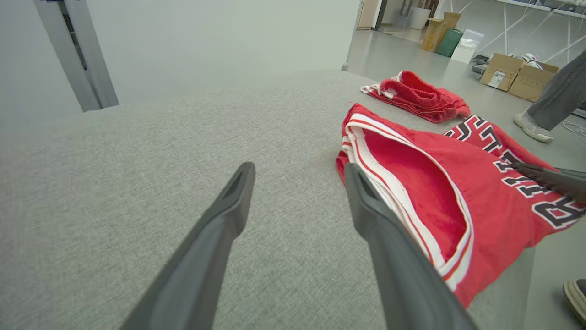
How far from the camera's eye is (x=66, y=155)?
0.199 m

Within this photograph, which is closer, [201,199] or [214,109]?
[201,199]

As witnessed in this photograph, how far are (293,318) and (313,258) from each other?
1.55 inches

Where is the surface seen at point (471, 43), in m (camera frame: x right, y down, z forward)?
(1.908, -1.213, 2.339)

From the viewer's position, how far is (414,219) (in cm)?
18.1

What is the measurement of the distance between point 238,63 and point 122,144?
1.846 feet

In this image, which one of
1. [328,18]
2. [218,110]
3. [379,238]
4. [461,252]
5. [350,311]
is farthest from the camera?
[328,18]

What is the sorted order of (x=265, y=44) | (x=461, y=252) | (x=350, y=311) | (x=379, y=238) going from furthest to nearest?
(x=265, y=44) → (x=461, y=252) → (x=350, y=311) → (x=379, y=238)

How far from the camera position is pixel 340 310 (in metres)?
0.135

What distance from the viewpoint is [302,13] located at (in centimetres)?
77.8

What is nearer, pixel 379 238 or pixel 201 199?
pixel 379 238

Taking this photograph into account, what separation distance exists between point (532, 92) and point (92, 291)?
249.1 centimetres

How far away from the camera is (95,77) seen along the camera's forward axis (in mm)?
481

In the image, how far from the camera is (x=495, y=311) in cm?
15.4

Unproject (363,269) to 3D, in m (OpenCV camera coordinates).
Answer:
(0.049, 0.081, 0.157)

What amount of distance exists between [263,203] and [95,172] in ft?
0.491

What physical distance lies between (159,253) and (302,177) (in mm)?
128

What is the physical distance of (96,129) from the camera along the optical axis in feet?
0.784

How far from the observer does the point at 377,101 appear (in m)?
0.397

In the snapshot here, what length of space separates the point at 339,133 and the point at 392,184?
10.6 centimetres

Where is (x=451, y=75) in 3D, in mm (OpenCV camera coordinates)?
(1410, -724, 1971)

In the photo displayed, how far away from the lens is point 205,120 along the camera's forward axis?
272 mm

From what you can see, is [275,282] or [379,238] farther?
[275,282]
